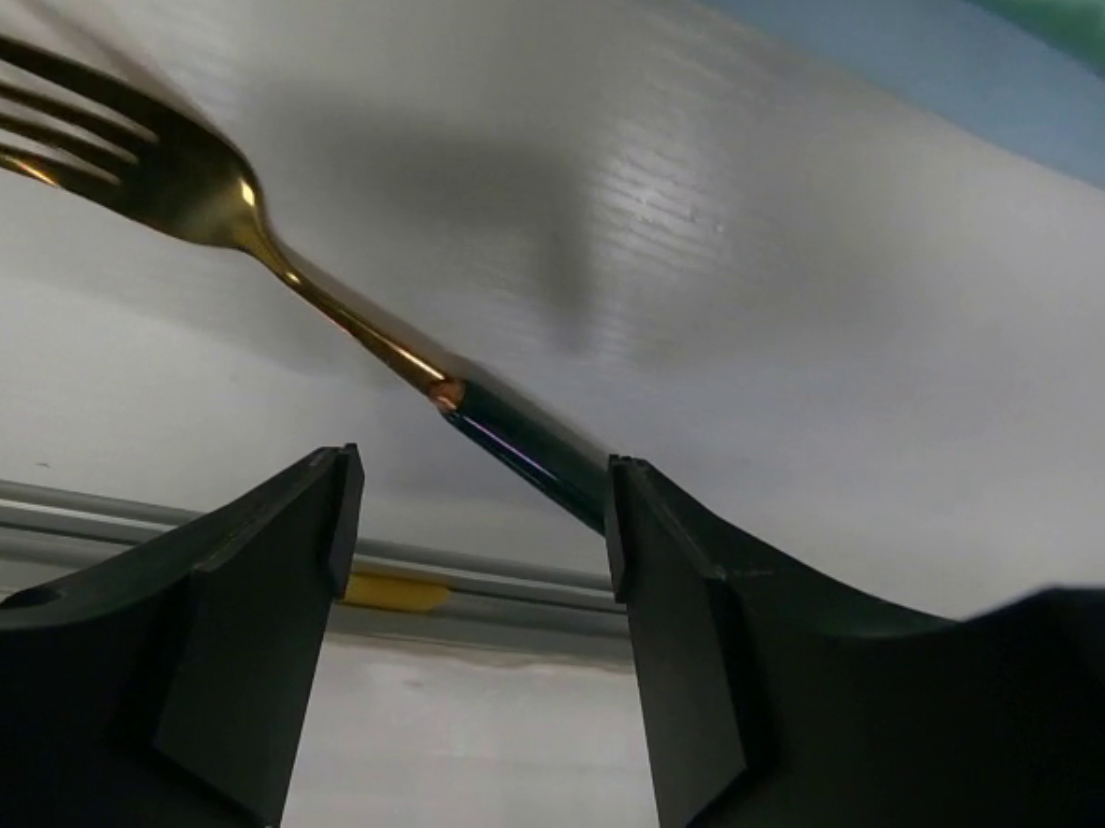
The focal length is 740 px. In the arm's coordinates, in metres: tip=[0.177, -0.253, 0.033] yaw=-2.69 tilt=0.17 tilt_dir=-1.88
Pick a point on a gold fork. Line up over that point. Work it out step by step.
Gold fork: at (167, 172)
Where the gripper would land: (470, 408)
Gap right in the image: about -0.049 m
Gap up in the image: about 0.056 m
Image right, in the arm's axes = (cos(yaw), sin(yaw)) = (cos(-2.69), sin(-2.69)) = (-0.900, -0.436)
Image up, in the arm's axes = (-sin(yaw), cos(yaw)) = (0.436, -0.900)
Move = gap right * image right + gap up * image up = -0.049 * (-0.900, -0.436) + 0.056 * (0.436, -0.900) = (0.069, -0.029) m
Goal = tip + move = (0.177, -0.253) + (0.069, -0.029) = (0.246, -0.282) m
Length of the move = sqrt(0.069^2 + (-0.029)^2) = 0.075 m
Already lined up (within 0.02 m)? 0.075 >= 0.02, so no
